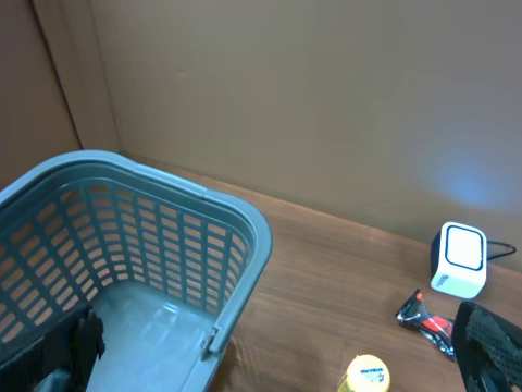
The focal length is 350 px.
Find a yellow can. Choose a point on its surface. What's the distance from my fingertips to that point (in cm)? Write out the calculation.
Where the fingertips would meet: at (274, 321), depth: about 9.5 cm
Yellow can: at (360, 375), depth: about 47.5 cm
Forward = object depth - fingertip depth = 47.5 - 9.5 = 38.0 cm
Right of the fingertips: about 11.3 cm
Down from the fingertips: about 20.8 cm
Straight-line distance = sqrt(forward^2 + right^2 + down^2) = sqrt(38.0^2 + 11.3^2 + 20.8^2) = 44.8 cm
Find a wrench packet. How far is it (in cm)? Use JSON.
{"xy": [419, 320], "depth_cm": 61.9}
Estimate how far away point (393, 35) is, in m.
0.546
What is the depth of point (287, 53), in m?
0.618
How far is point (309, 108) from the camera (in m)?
0.674
